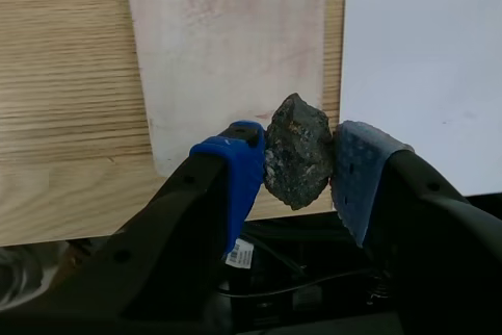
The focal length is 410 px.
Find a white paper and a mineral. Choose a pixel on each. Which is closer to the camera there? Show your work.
White paper: pixel (456, 14), depth ≈ 15.1 cm
Mineral: pixel (297, 148), depth ≈ 12.8 cm
Compare the depths: 12.8 < 15.1
Closer: mineral
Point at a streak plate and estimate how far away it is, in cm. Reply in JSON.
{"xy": [229, 14], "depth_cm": 12.6}
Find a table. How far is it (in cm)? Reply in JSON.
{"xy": [21, 33], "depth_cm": 13.0}
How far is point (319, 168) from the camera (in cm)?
13.1
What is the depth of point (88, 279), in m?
0.07
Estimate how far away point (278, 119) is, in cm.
13.2
